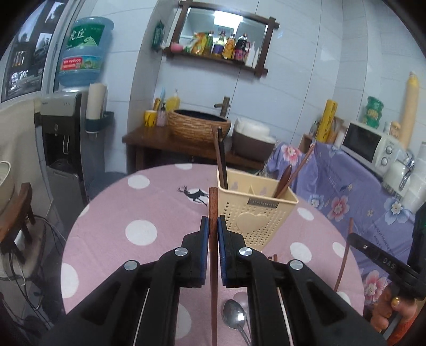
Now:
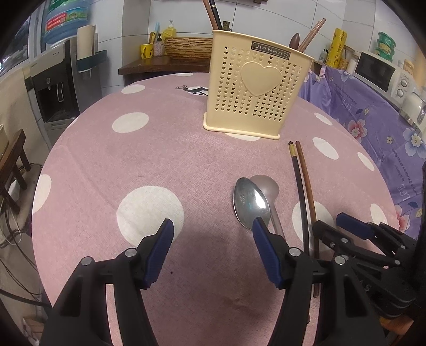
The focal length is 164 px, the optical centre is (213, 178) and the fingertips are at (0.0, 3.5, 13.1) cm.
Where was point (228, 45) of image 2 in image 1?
[229, 201]
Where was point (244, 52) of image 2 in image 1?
[241, 206]
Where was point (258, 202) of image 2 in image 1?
[237, 316]
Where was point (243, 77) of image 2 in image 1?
[238, 222]
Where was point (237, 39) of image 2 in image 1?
[237, 197]
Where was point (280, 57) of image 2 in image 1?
[269, 207]
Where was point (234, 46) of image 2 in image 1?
[234, 202]
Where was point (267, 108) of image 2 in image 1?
[253, 238]
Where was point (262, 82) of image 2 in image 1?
[252, 224]
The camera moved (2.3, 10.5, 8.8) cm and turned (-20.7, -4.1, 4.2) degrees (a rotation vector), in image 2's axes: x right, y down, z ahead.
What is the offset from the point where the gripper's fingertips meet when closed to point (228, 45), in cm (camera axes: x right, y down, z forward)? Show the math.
Same point in image 1: (229, 201)
Lens distortion: too large to triangulate
Estimated depth ≈ 14.9 cm
Right of the camera ≈ 1.8 cm
Down from the camera ≈ -16.1 cm
From the fingertips = (right, down, depth) − fingertips = (1.8, -16.1, 14.9) − (0.0, 3.5, 13.1) = (1.8, -19.6, 1.8) cm
If I closed now, would that point be between the fingertips? no
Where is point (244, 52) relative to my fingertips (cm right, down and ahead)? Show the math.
Same point in image 1: (241, 206)
Lens distortion: too large to triangulate
Estimated depth ≈ 15.5 cm
Right of the camera ≈ 3.8 cm
Down from the camera ≈ -15.6 cm
From the fingertips = (right, down, depth) − fingertips = (3.8, -15.6, 15.5) − (0.0, 3.5, 13.1) = (3.8, -19.1, 2.4) cm
If I closed now, would that point be between the fingertips? no
